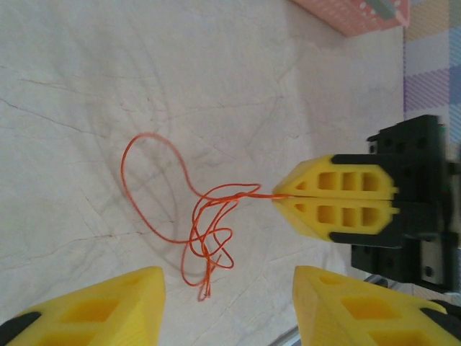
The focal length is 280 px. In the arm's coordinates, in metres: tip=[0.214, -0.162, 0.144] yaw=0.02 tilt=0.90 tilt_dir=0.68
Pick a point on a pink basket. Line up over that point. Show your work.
Pink basket: at (351, 17)
Going straight down, the gripper lands at: (90, 235)
Error right in the picture ≈ 0.305 m
Error up in the picture ≈ 0.254 m
Picture right, in the arm's axes = (cos(yaw), sin(yaw)) = (cos(0.02), sin(0.02)) = (1.000, 0.020)
Picture up, in the arm's axes = (-sin(yaw), cos(yaw)) = (-0.020, 1.000)
Move = error right × picture right + error up × picture up = 0.305 × (1.000, 0.020) + 0.254 × (-0.020, 1.000) = (0.300, 0.260) m
New position = tip + move = (0.214, -0.162) + (0.300, 0.260) = (0.514, 0.098) m
Distance to move = √(0.300² + 0.260²) = 0.397 m
Lined up before the move (within 0.02 m)? 0.397 ≥ 0.02, so no
